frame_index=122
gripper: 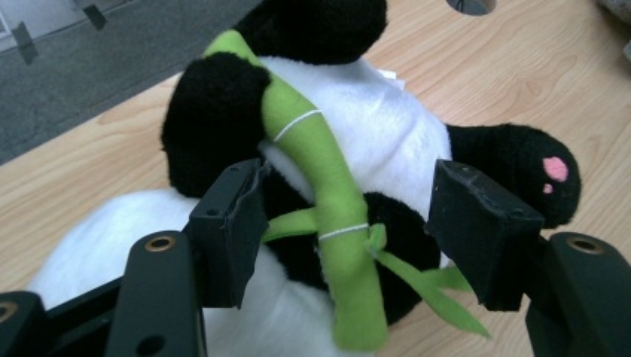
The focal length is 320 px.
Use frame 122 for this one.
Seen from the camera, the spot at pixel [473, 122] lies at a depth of 10 inches.
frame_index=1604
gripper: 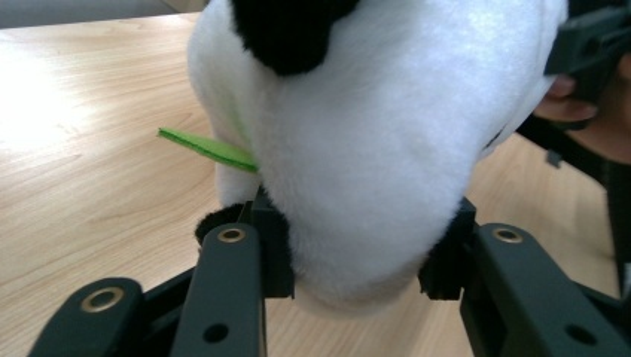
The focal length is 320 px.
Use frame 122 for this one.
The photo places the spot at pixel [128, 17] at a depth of 47 inches.
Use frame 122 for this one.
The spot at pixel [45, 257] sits 8 inches from the camera.
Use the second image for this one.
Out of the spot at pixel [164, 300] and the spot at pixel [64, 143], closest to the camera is the spot at pixel [164, 300].
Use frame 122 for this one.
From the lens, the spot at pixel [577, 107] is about 10 inches away.
